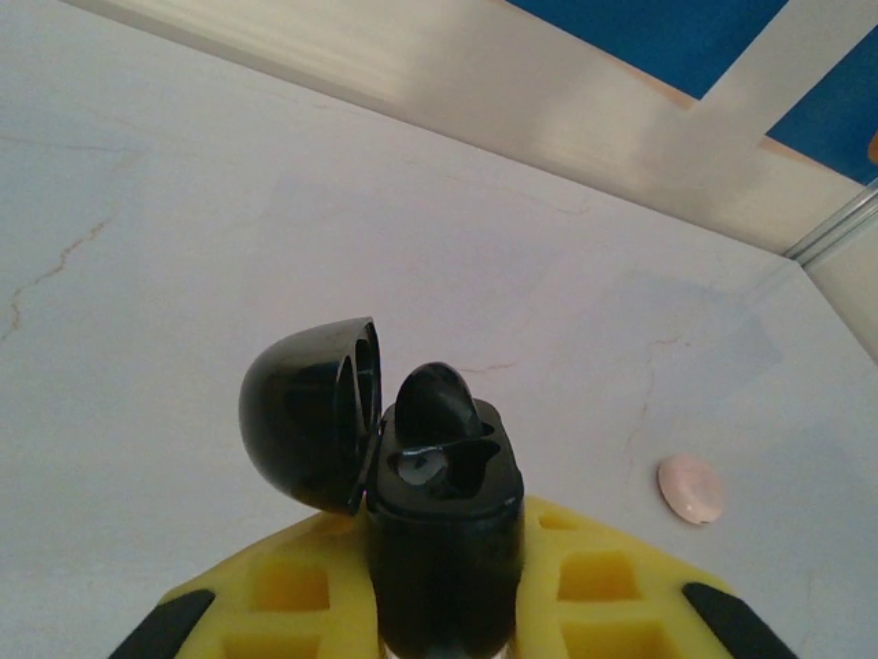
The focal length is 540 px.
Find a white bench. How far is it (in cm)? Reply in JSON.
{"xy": [207, 234], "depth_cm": 33.0}
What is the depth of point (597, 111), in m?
0.60
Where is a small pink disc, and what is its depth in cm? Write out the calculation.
Location: (690, 489)
Edges: (678, 453), (702, 523)
Span in pixels = sqrt((702 - 678)^2 + (523 - 453)^2) = 74 px
Actual span ≈ 4.8 cm
Distance = focal length * actual span / span in pixels = 540 * 4.8 / 74 = 35.0 cm
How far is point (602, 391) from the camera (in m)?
0.41
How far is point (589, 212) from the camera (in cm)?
59.9
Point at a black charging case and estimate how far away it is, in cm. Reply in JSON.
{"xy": [442, 527], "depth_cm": 6.0}
